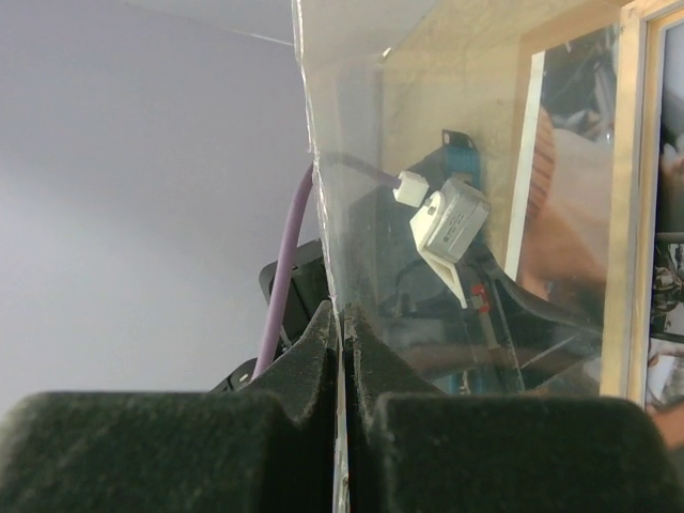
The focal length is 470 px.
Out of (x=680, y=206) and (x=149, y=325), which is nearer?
(x=680, y=206)

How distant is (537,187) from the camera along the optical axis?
417 mm

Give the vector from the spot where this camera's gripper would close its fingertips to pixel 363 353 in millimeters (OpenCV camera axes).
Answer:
(5, 3, -51)

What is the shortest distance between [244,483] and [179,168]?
0.71m

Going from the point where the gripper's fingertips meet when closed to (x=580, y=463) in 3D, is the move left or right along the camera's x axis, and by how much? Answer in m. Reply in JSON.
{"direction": "right", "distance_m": 0.016}

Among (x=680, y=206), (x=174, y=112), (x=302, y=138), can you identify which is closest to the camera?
(x=680, y=206)

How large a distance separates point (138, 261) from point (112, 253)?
0.03m

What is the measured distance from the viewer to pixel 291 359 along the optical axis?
0.313ft

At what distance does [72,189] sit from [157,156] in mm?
121

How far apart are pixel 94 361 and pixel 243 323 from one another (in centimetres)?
20.3

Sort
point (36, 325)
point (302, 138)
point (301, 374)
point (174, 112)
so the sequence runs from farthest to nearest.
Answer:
point (302, 138) > point (174, 112) > point (36, 325) > point (301, 374)

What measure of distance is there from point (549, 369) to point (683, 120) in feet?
0.61

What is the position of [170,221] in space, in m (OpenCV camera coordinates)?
(-0.247, -0.050, 0.672)

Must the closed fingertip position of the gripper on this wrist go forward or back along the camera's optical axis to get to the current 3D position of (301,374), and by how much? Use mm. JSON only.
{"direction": "back", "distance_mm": 63}

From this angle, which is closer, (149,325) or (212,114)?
(149,325)

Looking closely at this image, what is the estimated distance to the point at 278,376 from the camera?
8.6cm

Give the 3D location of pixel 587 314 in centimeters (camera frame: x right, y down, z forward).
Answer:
(19.2, 4.6, 35.8)

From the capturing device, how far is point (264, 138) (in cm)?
73.3

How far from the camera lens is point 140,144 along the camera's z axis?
66.5 cm

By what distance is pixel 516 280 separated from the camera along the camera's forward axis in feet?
1.42

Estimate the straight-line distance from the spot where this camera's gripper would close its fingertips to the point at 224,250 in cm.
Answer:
57.4

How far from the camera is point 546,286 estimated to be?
15.71 inches

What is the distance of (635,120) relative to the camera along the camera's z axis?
0.31 m

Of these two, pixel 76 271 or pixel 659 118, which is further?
pixel 76 271

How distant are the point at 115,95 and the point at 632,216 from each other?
0.65 meters

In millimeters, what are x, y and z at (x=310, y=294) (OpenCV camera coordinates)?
(-20, 25, 304)

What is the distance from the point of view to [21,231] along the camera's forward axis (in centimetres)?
60.4
